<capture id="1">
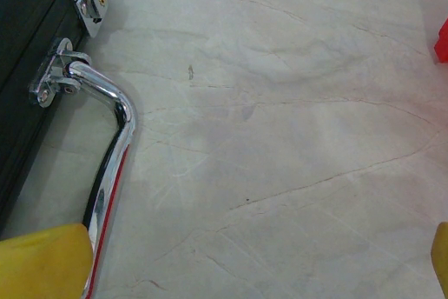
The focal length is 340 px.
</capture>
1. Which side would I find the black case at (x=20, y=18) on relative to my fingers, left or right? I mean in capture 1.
Left.
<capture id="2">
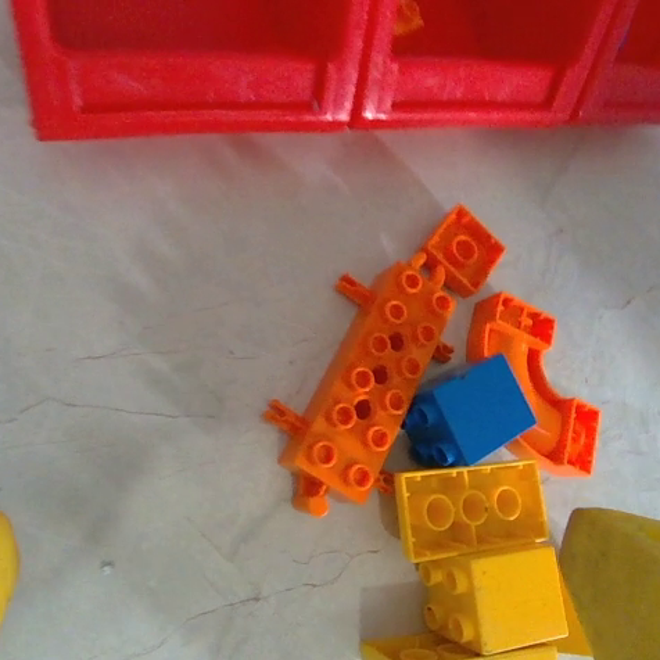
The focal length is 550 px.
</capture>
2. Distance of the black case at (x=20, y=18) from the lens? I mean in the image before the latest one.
124 millimeters.
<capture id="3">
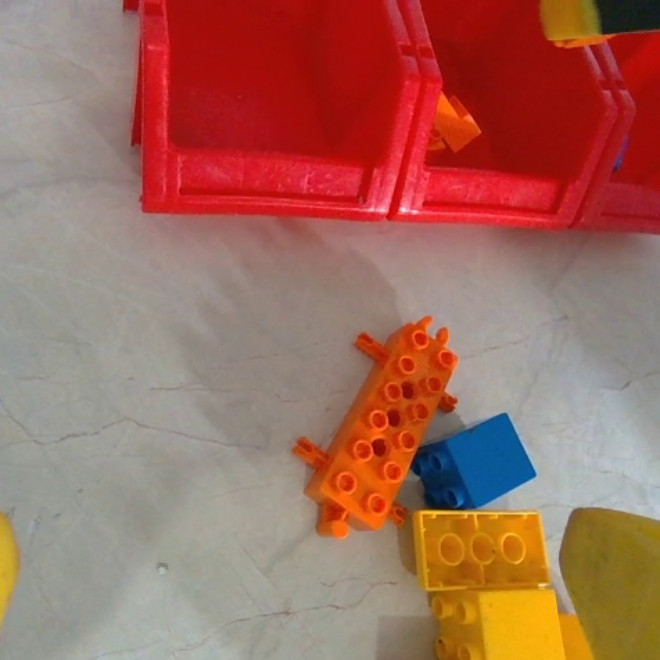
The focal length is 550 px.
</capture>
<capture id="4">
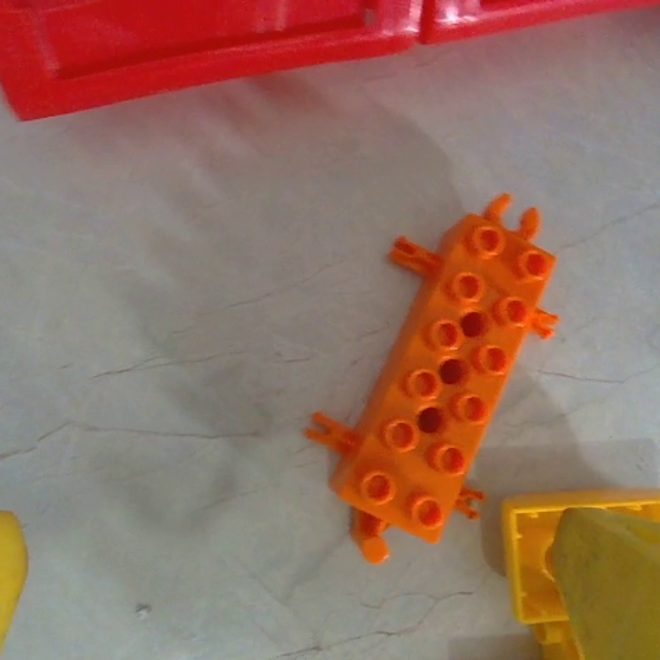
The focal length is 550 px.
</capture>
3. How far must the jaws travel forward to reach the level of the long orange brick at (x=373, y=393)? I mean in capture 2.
112 millimeters.
